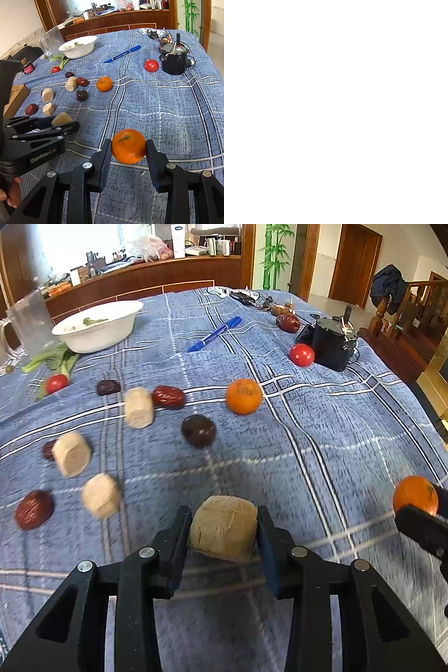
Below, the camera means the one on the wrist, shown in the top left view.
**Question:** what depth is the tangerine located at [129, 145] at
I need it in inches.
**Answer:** 4.1 inches, roughly.

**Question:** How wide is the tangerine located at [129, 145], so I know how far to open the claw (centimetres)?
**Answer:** Probably around 3.2 centimetres.

